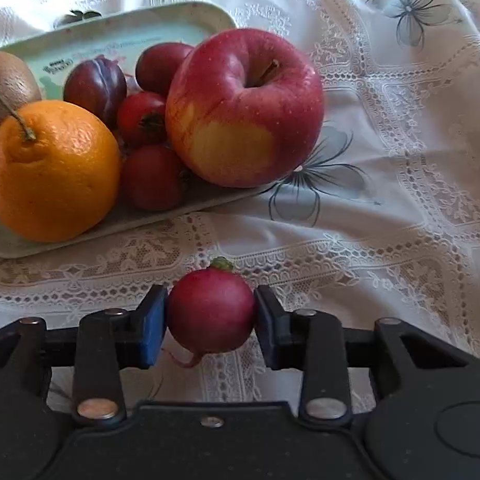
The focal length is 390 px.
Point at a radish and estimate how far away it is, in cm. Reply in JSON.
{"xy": [210, 313], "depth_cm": 13.0}
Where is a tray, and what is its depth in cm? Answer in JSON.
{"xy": [86, 27], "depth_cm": 23.8}
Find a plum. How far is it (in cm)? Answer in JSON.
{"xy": [95, 84], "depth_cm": 19.7}
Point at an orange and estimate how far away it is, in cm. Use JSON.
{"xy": [52, 170], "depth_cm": 15.2}
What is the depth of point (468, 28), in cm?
22.2
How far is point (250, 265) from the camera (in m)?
0.188
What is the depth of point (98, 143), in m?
0.169
